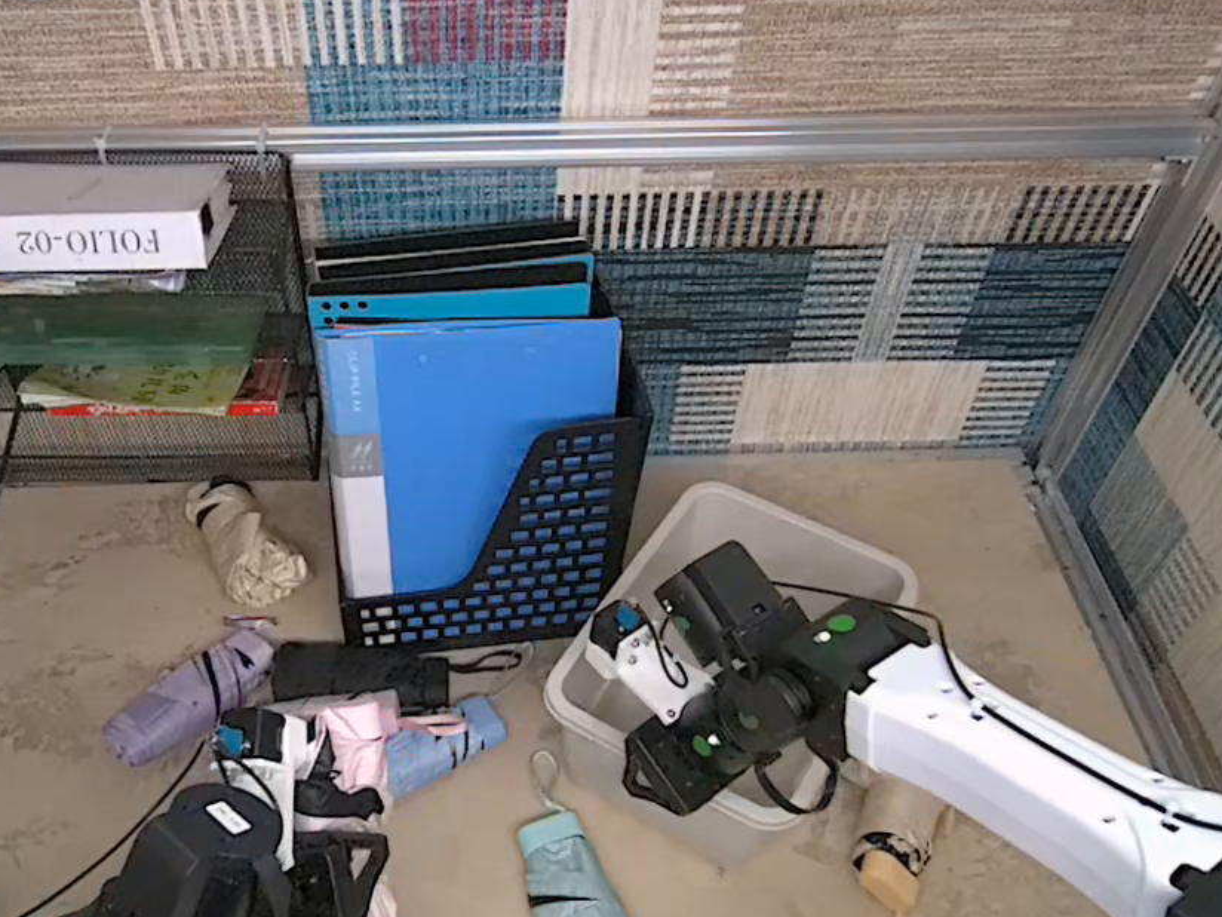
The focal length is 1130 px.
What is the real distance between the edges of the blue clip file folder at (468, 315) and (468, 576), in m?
0.228
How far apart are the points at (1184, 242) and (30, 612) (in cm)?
115.0
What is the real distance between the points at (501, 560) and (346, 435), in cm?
17.6
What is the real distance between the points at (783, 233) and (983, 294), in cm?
22.8
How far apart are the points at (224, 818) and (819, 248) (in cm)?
81.4
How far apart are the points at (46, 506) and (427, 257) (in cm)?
51.8
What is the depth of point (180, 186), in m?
0.872
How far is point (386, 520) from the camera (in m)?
0.985
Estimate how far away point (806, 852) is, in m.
0.947
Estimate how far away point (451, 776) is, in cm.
98.2
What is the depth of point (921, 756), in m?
0.570
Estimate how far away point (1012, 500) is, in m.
1.213
